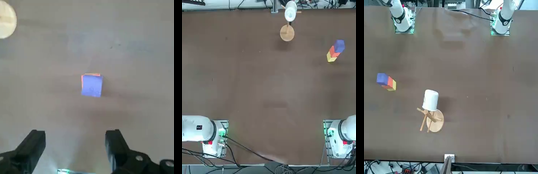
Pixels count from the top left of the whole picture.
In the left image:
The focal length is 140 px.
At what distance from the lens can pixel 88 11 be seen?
0.551m

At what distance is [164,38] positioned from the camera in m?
0.535

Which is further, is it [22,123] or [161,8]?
[22,123]

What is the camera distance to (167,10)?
518 mm

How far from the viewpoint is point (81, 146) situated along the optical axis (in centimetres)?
65.0

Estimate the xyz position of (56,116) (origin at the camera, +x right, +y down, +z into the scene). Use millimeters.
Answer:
(-140, 135, 639)

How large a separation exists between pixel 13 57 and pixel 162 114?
68.6cm

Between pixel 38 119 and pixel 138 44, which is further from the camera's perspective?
pixel 38 119

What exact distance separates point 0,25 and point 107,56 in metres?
0.474

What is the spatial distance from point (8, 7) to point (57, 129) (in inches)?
22.09

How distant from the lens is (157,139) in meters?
0.604

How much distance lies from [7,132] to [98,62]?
56.3cm

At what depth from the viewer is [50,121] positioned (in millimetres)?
647

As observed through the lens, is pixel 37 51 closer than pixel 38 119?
Yes

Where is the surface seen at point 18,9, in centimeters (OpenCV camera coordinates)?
(-28.6, -32.5, 58.1)

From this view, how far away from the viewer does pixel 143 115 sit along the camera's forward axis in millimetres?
592

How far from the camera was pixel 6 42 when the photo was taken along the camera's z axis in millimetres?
610
